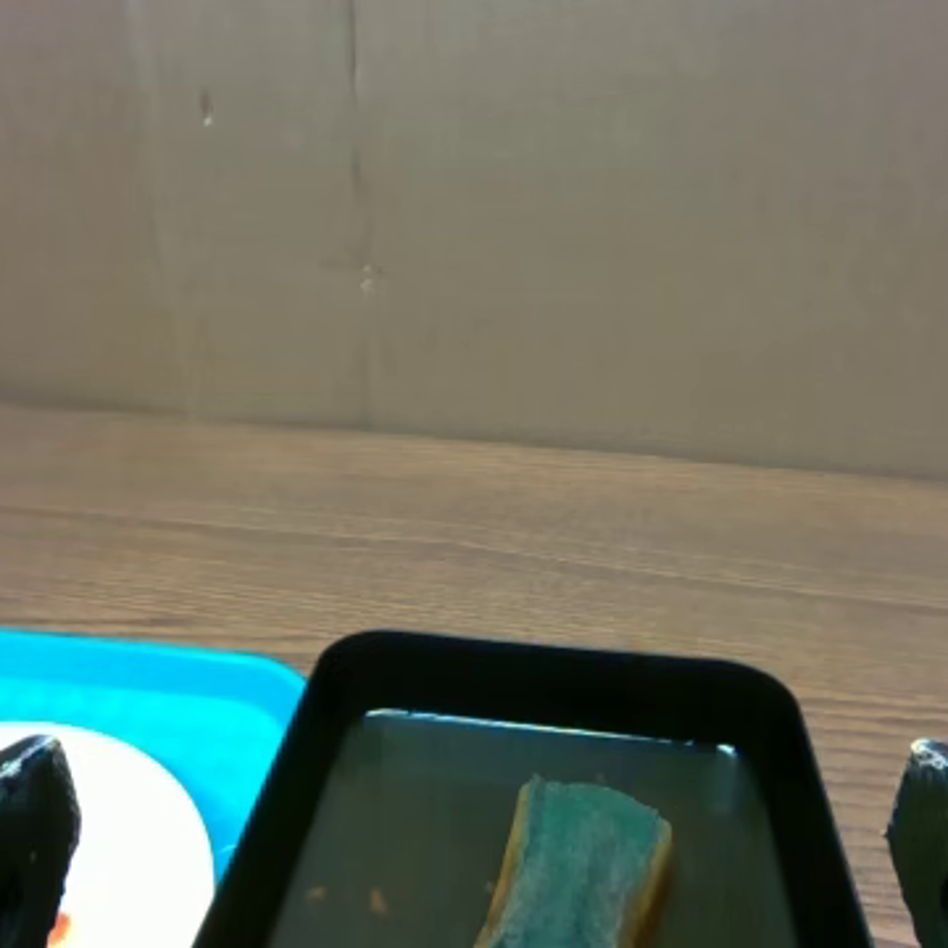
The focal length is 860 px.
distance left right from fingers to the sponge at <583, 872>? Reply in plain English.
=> The arm's lateral step to align the jaws with the sponge at <583, 872> is 3.2 cm to the right.
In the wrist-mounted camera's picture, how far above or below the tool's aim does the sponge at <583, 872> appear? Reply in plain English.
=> In the gripper frame, the vertical correction needed to align with the sponge at <583, 872> is 15.4 cm down.
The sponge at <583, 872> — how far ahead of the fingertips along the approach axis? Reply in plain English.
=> The forward offset of the sponge at <583, 872> from the gripper's fingertips along the gripper's axis is 11.9 cm.
